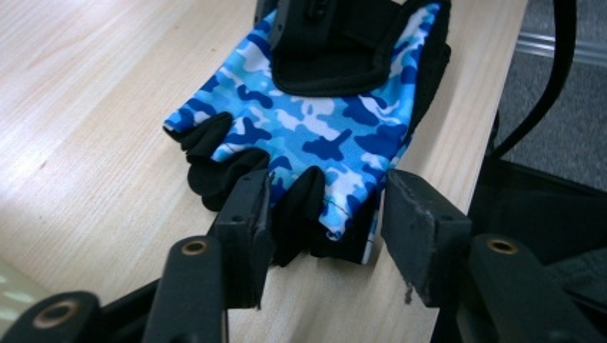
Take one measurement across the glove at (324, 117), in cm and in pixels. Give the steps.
Physical span: about 8.2 cm
Edges: (216, 72), (404, 150)
Span in pixels = sqrt((404 - 216)^2 + (150 - 72)^2) = 204 px
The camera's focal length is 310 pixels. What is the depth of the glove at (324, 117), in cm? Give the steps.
Distance = focal length * physical span / span in pixels = 310 * 8.2 / 204 = 12.5 cm
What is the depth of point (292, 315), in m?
0.11
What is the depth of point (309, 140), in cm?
11.9
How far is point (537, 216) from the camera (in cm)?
21.1
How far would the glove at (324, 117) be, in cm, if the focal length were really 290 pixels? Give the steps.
Distance = focal length * physical span / span in pixels = 290 * 8.2 / 204 = 11.7 cm
